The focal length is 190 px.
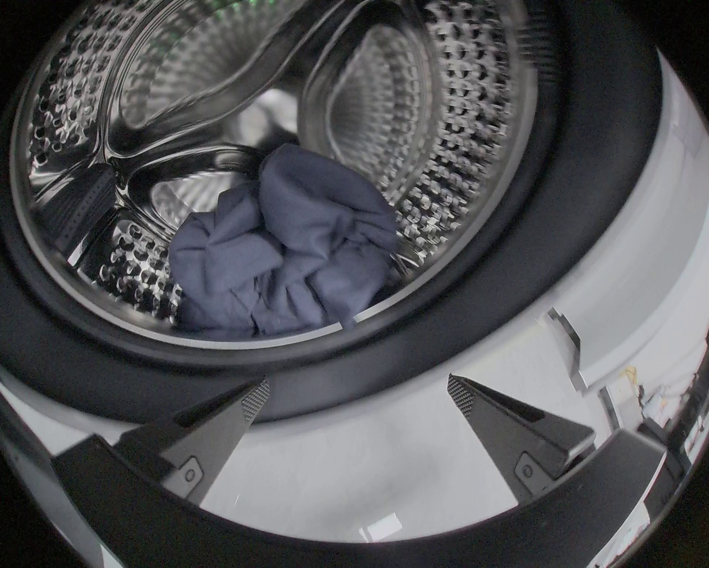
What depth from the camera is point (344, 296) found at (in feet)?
0.554

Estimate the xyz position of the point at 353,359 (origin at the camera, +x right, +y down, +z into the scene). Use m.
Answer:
(0.000, 0.069, 0.166)

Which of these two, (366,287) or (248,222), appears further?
(366,287)

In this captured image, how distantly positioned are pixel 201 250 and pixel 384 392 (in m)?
0.194

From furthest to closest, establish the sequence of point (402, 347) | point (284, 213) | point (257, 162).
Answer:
point (257, 162), point (402, 347), point (284, 213)

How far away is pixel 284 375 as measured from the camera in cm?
15.2

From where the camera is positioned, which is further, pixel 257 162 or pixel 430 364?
pixel 257 162

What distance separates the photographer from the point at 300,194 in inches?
4.34

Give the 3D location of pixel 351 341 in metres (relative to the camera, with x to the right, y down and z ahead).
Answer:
(-0.002, 0.054, 0.174)

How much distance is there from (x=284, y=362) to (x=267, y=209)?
0.126 m

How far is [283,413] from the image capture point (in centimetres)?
12.8

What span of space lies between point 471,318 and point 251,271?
0.171m

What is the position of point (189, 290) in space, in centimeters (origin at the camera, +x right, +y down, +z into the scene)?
(-15.3, 0.7, 14.5)

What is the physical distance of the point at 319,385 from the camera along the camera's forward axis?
150 millimetres

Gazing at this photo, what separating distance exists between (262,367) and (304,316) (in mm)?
60

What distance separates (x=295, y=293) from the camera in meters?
0.163

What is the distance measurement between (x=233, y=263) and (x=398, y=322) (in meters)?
0.148

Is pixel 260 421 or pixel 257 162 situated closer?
pixel 260 421

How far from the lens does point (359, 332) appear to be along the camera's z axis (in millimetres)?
177

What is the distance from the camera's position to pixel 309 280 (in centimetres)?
16.6

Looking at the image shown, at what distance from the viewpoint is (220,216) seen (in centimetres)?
12.6

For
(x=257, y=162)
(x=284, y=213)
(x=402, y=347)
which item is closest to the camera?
(x=284, y=213)
